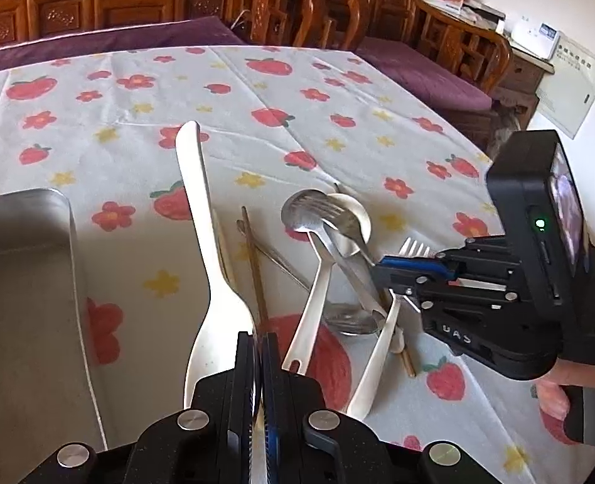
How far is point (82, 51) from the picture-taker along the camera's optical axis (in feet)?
2.64

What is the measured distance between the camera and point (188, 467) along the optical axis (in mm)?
65

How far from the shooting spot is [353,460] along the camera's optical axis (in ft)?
0.21

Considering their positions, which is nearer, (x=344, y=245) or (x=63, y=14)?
(x=344, y=245)

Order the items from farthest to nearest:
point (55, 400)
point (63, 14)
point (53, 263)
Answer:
point (63, 14) > point (53, 263) > point (55, 400)

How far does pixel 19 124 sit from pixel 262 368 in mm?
444

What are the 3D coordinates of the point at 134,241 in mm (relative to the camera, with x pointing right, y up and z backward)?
(-126, 1, -280)

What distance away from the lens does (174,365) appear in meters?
0.22

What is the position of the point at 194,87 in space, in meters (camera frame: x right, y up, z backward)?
(-0.138, 0.213, -0.488)

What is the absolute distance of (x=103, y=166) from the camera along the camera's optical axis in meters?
0.33

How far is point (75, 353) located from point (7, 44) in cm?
119.9

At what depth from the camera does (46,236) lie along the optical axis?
0.799ft

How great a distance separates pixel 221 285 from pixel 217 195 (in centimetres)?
19.9

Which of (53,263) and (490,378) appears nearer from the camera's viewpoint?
(53,263)

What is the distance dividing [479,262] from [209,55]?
1.824 ft

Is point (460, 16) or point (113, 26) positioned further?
point (460, 16)

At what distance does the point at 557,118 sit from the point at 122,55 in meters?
1.81

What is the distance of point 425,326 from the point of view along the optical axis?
0.21 m

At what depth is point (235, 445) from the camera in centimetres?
7.1

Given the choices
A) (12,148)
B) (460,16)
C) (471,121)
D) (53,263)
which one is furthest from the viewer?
(460,16)

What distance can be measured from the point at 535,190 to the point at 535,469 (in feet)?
0.72

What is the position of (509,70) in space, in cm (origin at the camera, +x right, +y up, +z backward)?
(76.2, 59.9, -111.9)

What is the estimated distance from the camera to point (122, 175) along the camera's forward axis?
1.084 ft
